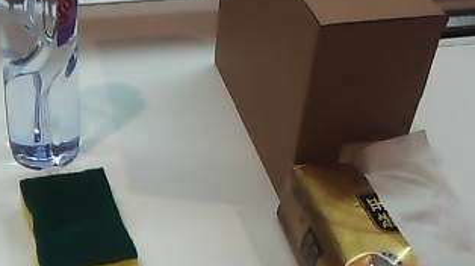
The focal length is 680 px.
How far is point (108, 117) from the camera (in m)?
0.661
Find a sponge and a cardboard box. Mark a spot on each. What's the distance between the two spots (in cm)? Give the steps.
Sponge: pixel (85, 247), depth ≈ 49.2 cm
Cardboard box: pixel (327, 34), depth ≈ 46.1 cm
Gap across the image ≈ 22.0 cm
Depth gap = 49.2 − 46.1 = 3.1 cm
Straight-line distance = √(gap across the image² + depth gap²) = √(22.0² + 3.1²) = 22.2 cm
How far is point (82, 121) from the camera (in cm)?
65.5
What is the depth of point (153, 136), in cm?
64.0
